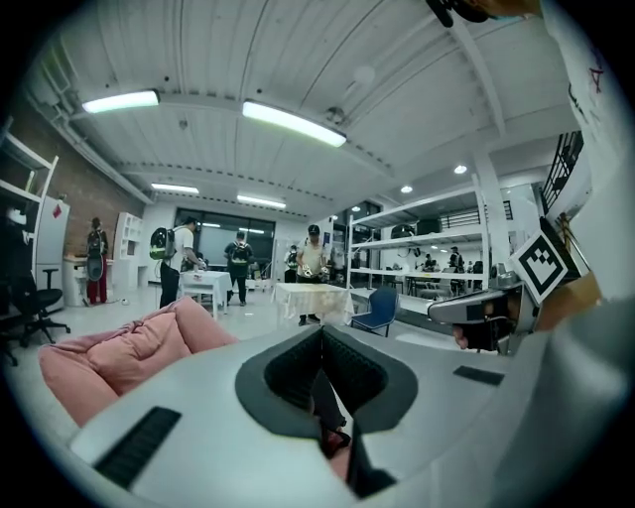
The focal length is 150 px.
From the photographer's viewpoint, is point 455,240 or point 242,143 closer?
point 455,240

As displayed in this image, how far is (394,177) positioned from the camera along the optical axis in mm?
2482

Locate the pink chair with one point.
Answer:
(119, 352)

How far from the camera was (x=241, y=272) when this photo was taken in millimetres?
3296

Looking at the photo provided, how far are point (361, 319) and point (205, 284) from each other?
6.931 feet

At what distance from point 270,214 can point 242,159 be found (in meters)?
2.65

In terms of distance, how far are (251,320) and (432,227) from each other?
2966 millimetres

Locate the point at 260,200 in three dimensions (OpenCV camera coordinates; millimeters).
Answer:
(-1513, -1287, 3533)

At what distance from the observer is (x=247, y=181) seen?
3.09 m

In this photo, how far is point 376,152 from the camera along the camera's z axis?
2116mm

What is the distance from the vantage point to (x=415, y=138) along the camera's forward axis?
5.396 feet

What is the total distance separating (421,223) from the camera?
1.58 m

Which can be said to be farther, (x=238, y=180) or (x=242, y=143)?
(x=238, y=180)

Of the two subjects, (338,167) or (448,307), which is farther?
(338,167)

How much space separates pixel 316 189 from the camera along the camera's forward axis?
3.57 m

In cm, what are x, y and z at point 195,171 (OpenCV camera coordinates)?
(-271.6, -176.5, 248.3)

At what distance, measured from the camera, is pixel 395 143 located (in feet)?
6.05

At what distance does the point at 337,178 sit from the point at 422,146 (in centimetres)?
173.2
